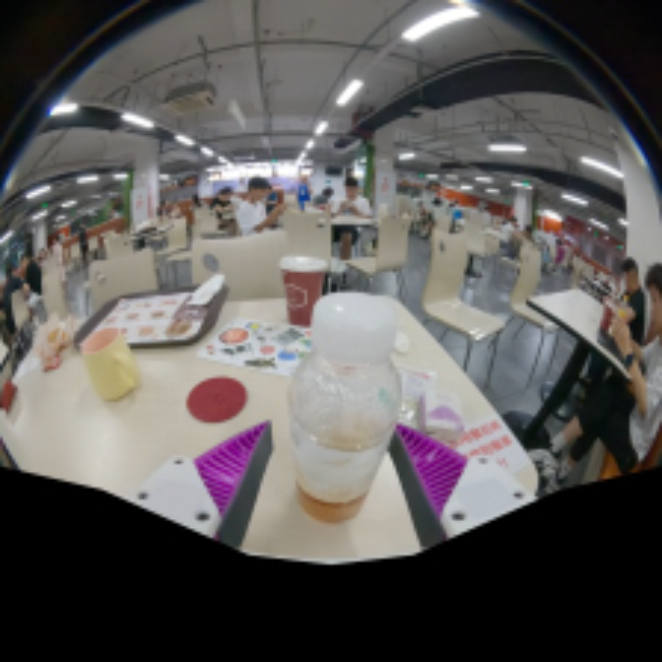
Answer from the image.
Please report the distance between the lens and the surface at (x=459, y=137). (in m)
Looks like 4.473 m.
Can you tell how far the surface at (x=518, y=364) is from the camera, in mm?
I'd say 1710 mm.
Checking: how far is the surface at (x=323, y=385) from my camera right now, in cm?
Approximately 12.2 cm.
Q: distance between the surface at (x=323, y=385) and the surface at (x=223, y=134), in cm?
Just about 811.5 cm.
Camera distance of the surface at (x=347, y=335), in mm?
Estimated at 109 mm.
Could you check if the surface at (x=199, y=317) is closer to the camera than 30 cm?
no
